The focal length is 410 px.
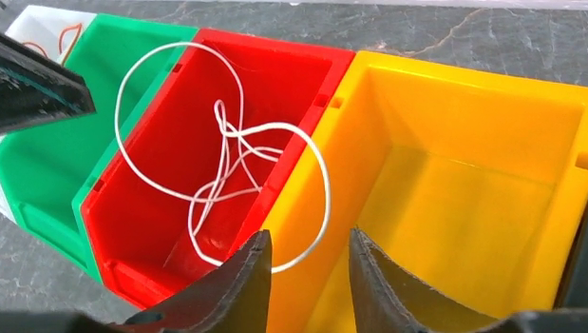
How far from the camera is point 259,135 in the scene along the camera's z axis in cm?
31.8

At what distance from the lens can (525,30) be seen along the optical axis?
28.0cm

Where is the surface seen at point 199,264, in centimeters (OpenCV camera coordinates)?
(-6.6, 6.9, 28.9)

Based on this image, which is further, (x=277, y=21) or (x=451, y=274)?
(x=277, y=21)

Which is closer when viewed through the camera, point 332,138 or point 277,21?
point 332,138

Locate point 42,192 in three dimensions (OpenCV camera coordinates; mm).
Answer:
(-198, 21, 331)

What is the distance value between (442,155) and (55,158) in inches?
11.58

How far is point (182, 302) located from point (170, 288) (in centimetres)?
17.4

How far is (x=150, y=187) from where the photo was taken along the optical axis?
27.2cm

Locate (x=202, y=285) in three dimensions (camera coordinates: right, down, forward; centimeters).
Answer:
(-2.1, 2.7, 9.3)

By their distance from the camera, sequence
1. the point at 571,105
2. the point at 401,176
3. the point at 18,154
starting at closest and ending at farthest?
the point at 571,105 → the point at 401,176 → the point at 18,154

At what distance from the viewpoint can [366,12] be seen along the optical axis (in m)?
0.35

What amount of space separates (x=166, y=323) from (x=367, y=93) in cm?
17.6

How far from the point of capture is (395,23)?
33.0cm

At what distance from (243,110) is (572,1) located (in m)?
0.24

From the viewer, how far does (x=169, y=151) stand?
0.910ft

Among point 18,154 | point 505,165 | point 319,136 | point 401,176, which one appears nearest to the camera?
point 319,136

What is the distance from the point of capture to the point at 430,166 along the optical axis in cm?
25.6

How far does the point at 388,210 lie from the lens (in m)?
0.25

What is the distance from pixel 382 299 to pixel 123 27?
0.32m

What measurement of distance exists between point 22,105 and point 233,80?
13.1 centimetres

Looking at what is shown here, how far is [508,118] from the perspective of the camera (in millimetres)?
192

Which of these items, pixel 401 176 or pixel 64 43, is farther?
pixel 64 43
